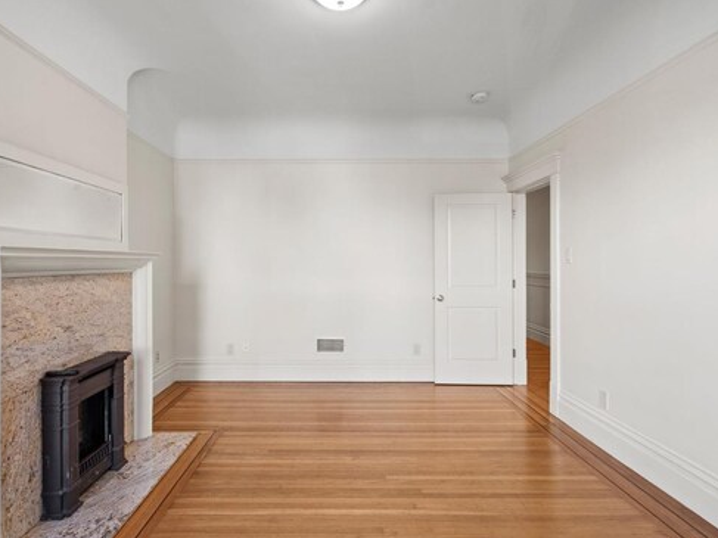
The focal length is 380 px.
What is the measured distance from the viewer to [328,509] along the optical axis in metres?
2.03

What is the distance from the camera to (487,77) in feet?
10.7

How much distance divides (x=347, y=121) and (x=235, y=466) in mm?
3396

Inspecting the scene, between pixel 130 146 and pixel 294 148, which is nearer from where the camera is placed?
pixel 130 146

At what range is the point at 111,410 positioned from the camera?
227 cm

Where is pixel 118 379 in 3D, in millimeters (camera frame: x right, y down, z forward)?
(-1503, 687, 2303)

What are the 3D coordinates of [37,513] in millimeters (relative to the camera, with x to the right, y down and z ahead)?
(-1570, 1190, 1785)

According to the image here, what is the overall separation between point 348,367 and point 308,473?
1896 millimetres

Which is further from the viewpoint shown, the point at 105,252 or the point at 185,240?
the point at 185,240

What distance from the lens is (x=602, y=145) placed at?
2.76 m

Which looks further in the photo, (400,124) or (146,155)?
(400,124)

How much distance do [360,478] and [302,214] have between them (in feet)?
8.90

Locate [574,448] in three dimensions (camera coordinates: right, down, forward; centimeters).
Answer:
(148, 124, 277)

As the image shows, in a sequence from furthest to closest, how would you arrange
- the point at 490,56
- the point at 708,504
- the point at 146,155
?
the point at 146,155 > the point at 490,56 > the point at 708,504

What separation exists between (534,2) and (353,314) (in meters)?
3.06

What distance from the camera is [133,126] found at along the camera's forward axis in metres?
3.25

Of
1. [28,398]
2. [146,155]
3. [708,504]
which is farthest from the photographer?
[146,155]

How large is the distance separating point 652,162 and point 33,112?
3.44 m

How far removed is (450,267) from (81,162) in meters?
3.35

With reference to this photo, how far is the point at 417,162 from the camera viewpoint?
14.1 ft

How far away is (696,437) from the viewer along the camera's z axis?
2.10m

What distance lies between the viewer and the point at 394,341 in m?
4.27

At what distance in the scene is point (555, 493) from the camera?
224cm
